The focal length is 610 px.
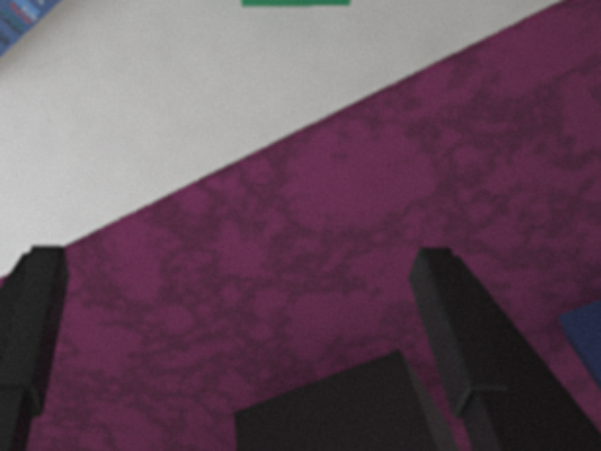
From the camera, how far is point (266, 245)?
1.663m

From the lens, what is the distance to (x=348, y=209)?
64.09 inches

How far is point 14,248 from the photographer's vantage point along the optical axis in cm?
46.5

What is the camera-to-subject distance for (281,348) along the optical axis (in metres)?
1.947

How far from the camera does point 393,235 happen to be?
1.711 metres

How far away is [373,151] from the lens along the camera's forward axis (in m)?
1.519
